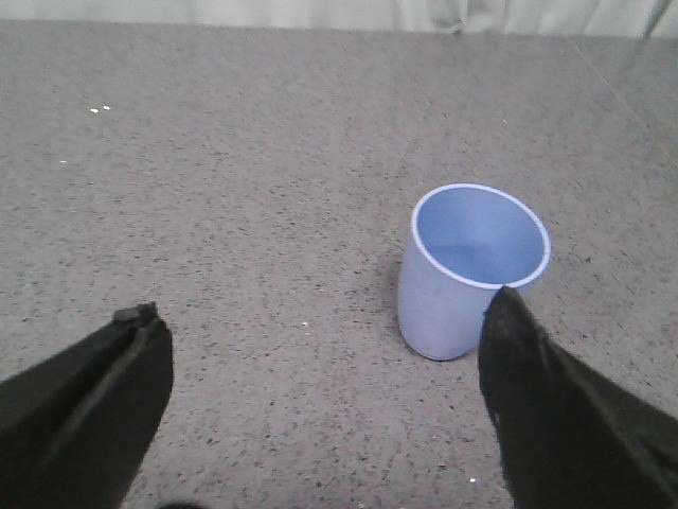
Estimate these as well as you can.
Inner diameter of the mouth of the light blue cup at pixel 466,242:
7.5 cm
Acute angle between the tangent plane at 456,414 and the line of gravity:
90 degrees
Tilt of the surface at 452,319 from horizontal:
81 degrees
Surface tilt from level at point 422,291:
84 degrees
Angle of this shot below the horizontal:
50 degrees
